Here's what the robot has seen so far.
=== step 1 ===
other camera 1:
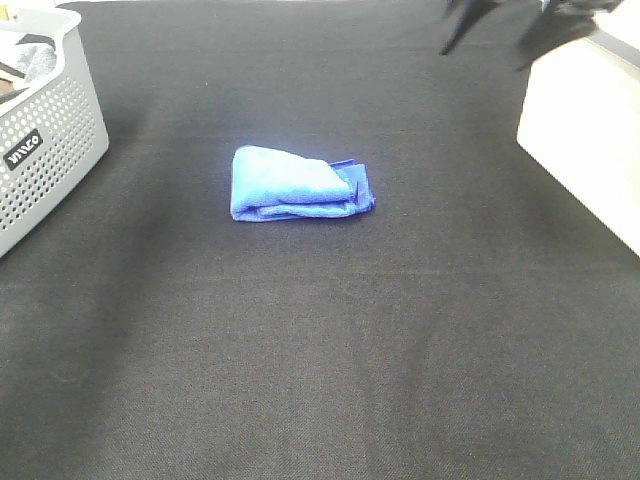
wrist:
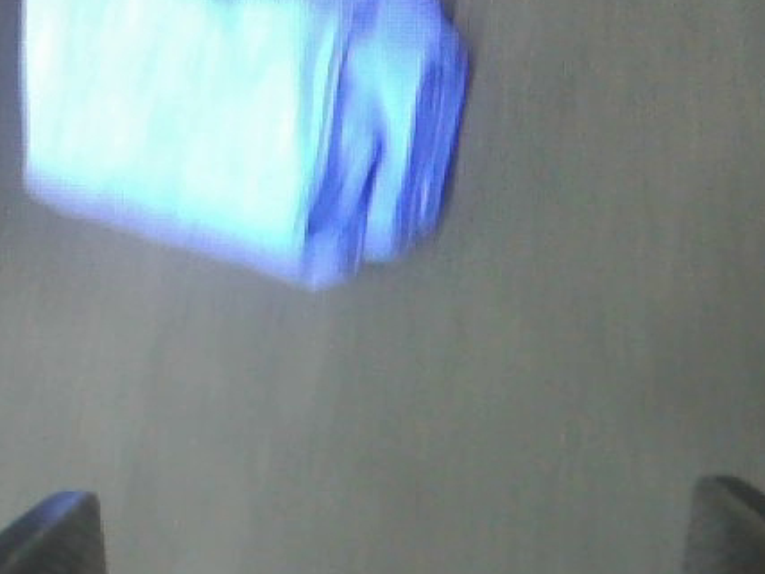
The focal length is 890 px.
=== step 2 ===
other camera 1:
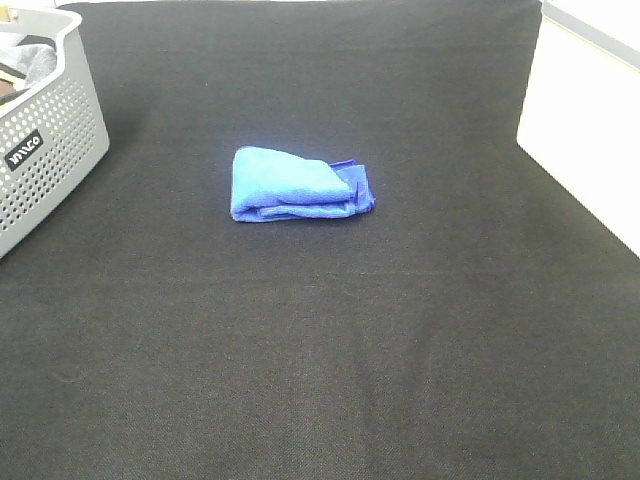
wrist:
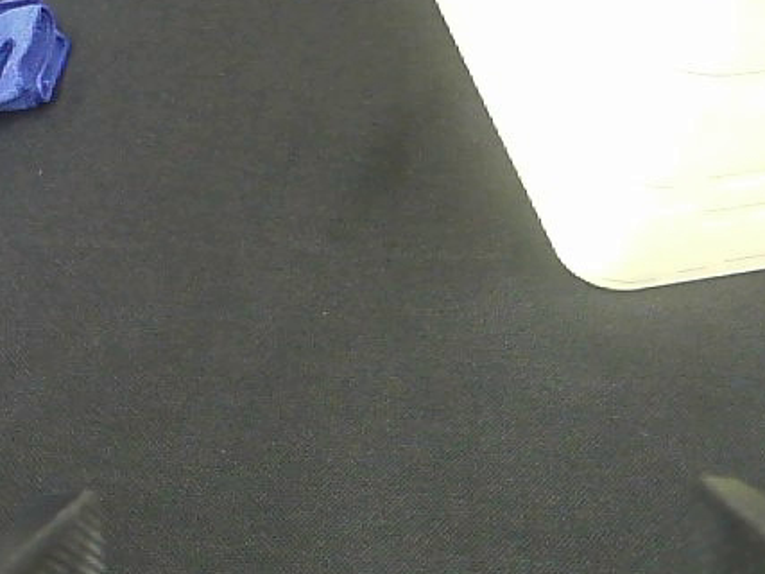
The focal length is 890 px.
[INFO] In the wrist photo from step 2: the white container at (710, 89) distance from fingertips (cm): 26.9
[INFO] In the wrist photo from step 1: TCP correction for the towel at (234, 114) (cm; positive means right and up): [-5.4, 2.2]
